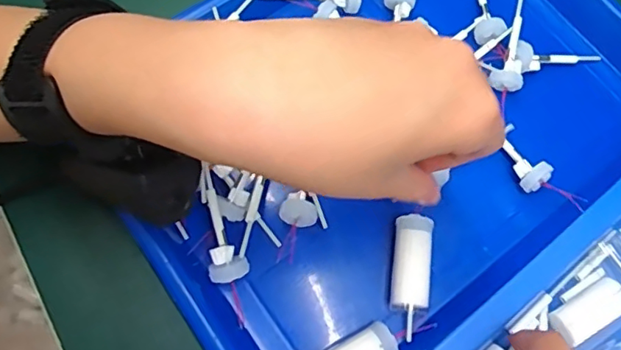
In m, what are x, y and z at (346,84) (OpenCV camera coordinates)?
(0.012, -0.029, 0.171)

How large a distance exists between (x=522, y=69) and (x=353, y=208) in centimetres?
14.4

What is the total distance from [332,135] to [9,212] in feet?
0.773

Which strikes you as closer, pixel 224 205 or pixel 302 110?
pixel 302 110

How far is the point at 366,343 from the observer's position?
28.0 centimetres

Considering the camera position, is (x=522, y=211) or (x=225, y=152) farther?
(x=522, y=211)

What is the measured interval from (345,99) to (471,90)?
0.049m

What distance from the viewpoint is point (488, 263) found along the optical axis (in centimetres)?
31.5

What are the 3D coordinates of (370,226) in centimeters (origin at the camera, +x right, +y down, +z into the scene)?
(3.4, 2.9, 30.9)

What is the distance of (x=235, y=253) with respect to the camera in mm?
292

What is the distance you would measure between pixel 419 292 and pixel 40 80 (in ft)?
0.674

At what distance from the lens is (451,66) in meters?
0.186

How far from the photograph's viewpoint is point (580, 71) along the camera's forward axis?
0.355 m

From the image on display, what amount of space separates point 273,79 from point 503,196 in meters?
0.208

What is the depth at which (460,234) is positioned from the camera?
0.318 m

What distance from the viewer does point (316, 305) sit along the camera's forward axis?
30.3 cm

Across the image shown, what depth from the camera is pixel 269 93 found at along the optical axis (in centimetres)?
16.5

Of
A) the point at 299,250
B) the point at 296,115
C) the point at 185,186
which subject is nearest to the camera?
the point at 296,115

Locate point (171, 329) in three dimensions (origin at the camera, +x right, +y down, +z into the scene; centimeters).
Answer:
(-7.6, 8.4, 30.7)

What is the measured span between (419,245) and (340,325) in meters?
0.061

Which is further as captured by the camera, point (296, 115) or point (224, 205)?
point (224, 205)

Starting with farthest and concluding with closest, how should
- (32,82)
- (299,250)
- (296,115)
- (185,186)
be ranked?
(299,250) → (185,186) → (32,82) → (296,115)

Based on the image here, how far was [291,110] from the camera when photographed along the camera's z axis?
0.542 feet
